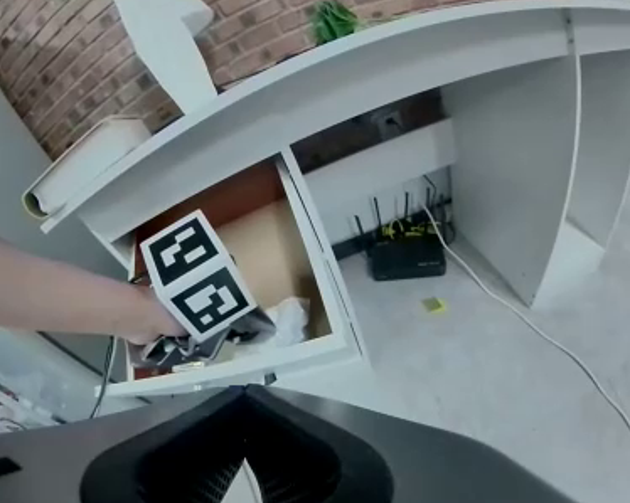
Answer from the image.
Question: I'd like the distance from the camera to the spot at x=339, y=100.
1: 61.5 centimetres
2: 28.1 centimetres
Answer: 2

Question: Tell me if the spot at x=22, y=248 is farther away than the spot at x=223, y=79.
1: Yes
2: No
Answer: 2

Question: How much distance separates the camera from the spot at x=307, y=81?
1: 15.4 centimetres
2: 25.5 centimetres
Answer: 2

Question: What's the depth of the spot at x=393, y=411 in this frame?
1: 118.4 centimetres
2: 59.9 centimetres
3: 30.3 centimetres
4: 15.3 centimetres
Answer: 2

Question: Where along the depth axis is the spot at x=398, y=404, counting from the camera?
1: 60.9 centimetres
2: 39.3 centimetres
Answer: 1

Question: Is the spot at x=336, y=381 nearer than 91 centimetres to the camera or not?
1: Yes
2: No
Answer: 1

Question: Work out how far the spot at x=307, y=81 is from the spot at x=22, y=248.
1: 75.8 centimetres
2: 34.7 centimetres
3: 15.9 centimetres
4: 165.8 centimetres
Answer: 1

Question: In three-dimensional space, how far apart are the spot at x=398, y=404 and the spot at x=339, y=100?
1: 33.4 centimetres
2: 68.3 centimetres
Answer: 2

